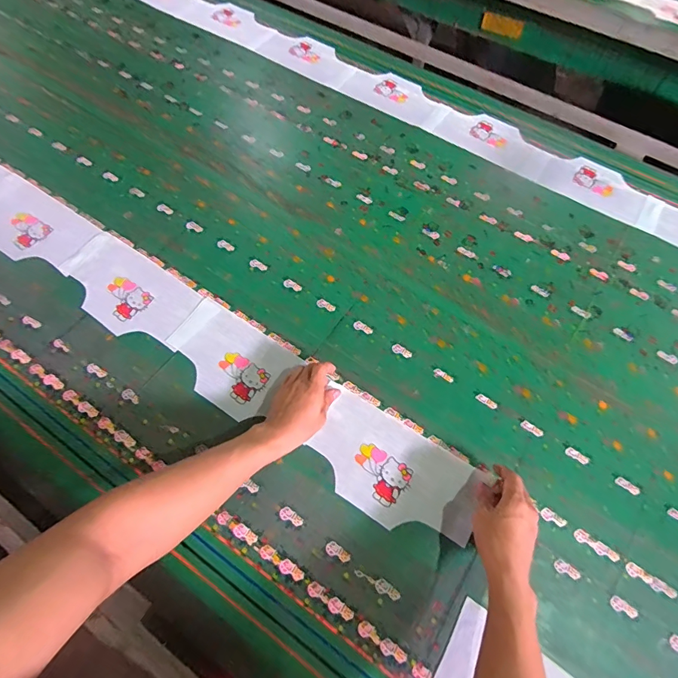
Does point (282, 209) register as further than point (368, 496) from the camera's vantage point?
Yes

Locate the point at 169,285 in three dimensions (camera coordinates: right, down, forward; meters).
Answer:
(-0.295, -0.093, 0.712)

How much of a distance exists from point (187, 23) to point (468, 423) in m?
1.225

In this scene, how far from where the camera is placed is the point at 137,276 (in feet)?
2.361

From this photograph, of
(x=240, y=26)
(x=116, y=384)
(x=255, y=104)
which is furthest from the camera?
(x=240, y=26)

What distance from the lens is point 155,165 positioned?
34.48 inches

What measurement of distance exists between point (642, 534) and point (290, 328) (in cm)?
59.9

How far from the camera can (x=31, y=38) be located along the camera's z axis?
108.9cm

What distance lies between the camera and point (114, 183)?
836 mm

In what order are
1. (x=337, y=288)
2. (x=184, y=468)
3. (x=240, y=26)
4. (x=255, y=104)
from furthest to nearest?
1. (x=240, y=26)
2. (x=255, y=104)
3. (x=337, y=288)
4. (x=184, y=468)

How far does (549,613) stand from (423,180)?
76.8 cm

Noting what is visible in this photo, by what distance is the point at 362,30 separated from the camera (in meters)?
1.110

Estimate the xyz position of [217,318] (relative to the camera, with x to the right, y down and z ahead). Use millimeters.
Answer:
(-204, -35, 688)

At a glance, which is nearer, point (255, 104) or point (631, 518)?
point (631, 518)

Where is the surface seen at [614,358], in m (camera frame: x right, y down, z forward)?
(0.462, 0.033, 0.678)

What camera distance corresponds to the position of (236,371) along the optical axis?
2.121ft

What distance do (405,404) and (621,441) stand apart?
33.0 centimetres

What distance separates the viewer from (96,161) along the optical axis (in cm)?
86.1

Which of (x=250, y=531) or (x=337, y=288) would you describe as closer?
(x=250, y=531)

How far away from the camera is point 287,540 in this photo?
1.782ft

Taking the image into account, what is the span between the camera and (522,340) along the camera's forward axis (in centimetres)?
69.4

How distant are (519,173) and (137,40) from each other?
1.040 metres

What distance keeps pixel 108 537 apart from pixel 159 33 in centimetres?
124.8
